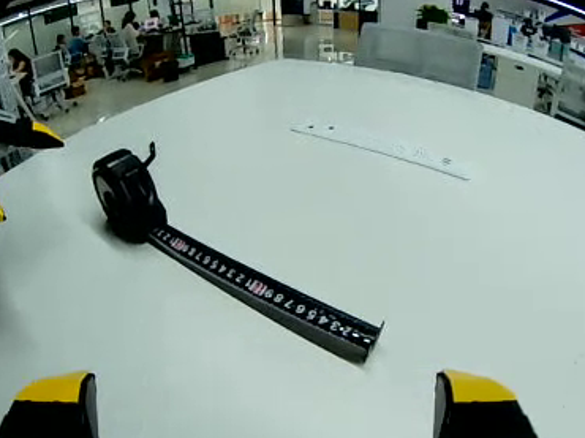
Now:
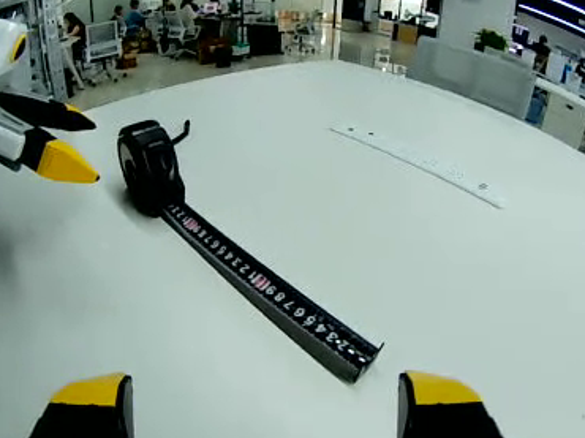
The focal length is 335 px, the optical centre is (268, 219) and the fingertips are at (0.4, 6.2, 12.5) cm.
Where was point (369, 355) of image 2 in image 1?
[373, 335]
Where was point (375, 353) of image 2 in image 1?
[377, 332]
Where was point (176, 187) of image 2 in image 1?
[158, 211]
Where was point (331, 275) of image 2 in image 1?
[318, 268]
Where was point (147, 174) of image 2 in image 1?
[128, 202]
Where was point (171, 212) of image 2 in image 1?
[157, 236]
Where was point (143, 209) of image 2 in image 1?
[128, 237]
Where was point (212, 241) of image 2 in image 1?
[203, 257]
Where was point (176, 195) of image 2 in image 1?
[159, 218]
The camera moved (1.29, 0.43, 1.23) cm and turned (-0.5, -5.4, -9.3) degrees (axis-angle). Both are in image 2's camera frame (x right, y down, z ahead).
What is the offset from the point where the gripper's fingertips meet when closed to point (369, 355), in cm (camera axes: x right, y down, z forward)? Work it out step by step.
Match in image 1: (373, 335)
Lens distortion: too large to triangulate
Estimated depth ≈ 19.2 cm
Right of the camera ≈ 6.4 cm
Down from the camera ≈ 8.6 cm
From the fingertips = (right, down, depth) − fingertips = (6.4, 8.6, 19.2) − (0.4, 6.2, 12.5) = (6.0, 2.4, 6.7) cm
Between the fingers? no
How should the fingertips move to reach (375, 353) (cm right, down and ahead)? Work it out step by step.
Match in image 1: (377, 332)
Lens distortion: too large to triangulate
Estimated depth ≈ 19.3 cm
Right of the camera ≈ 6.8 cm
Down from the camera ≈ 8.5 cm
From the fingertips = (right, down, depth) − fingertips = (6.8, 8.5, 19.3) − (0.4, 6.2, 12.5) = (6.4, 2.3, 6.8) cm
Between the fingers? no
